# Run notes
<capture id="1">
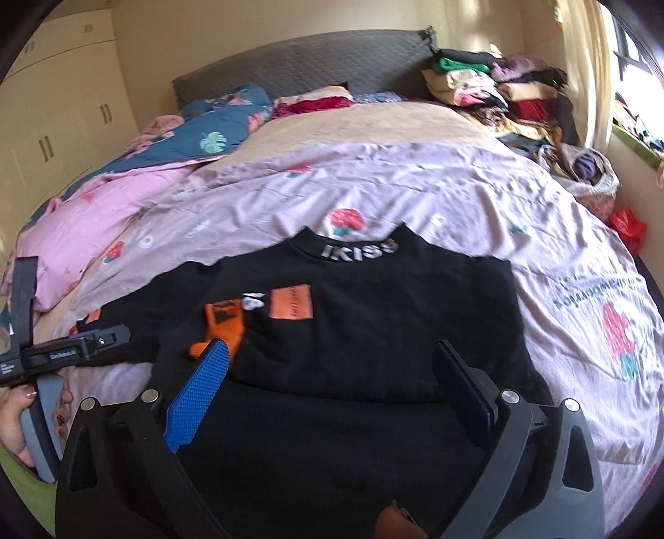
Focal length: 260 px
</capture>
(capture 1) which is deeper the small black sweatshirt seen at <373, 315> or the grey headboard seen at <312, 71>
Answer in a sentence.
The grey headboard is further away.
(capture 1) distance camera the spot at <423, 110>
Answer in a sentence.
The spot at <423, 110> sits about 44.6 inches away.
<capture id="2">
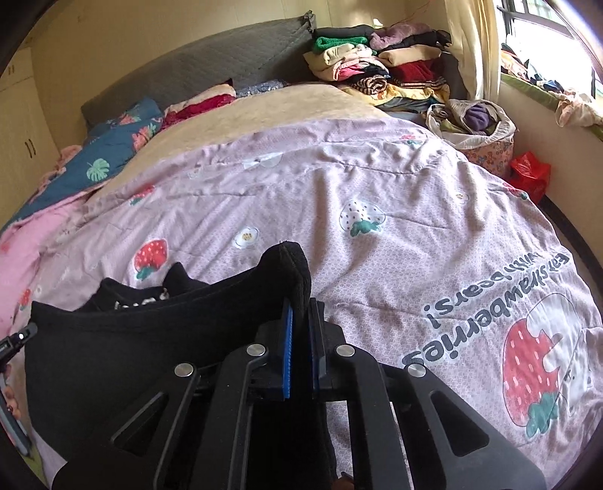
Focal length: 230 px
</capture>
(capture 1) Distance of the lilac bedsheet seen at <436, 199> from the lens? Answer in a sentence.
Its depth is about 16.5 inches.
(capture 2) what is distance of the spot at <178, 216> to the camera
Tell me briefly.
Maybe 13.4 inches.
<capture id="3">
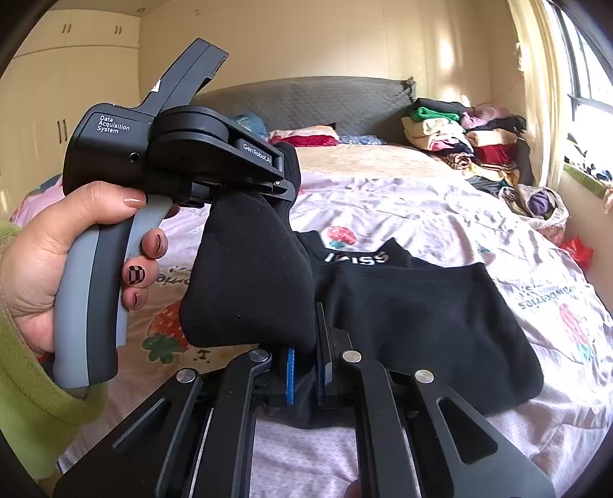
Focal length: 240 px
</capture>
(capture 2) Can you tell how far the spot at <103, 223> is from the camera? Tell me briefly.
Estimated at 15.4 inches.
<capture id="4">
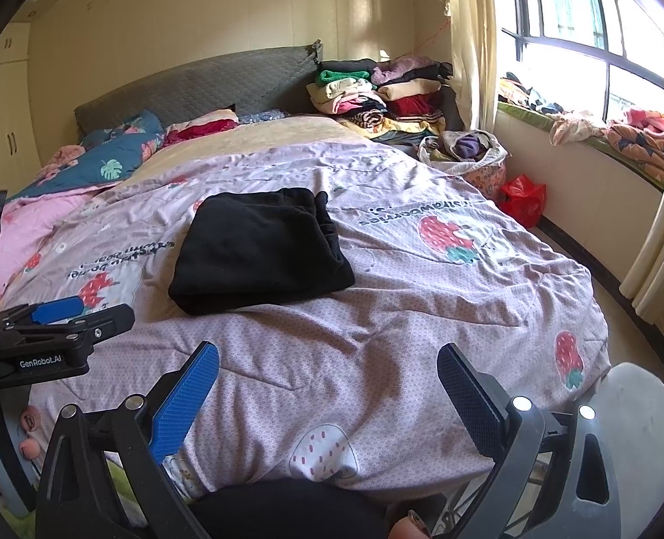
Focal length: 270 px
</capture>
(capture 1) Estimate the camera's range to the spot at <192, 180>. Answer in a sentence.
I'd say 25.4 inches.
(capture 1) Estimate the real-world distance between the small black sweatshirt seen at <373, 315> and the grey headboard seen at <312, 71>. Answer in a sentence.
They're about 78.2 inches apart.
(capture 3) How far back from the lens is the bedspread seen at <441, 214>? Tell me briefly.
Around 19.4 inches.
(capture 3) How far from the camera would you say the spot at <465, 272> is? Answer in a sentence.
The spot at <465, 272> sits about 11.0 inches away.
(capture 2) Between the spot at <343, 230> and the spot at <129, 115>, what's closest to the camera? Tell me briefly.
the spot at <343, 230>
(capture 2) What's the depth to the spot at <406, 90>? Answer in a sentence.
I'd estimate 42.5 inches.
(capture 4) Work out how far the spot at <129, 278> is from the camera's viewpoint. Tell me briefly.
Depth: 13.4 inches.
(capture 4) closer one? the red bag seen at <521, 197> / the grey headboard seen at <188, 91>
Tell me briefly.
The red bag, by the look of it.
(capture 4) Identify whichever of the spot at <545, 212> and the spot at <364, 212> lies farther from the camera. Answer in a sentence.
I'd go with the spot at <545, 212>.
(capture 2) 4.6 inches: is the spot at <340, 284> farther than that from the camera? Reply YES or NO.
YES.
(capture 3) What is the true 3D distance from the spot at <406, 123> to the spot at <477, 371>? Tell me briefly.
Somewhere around 78.1 inches.
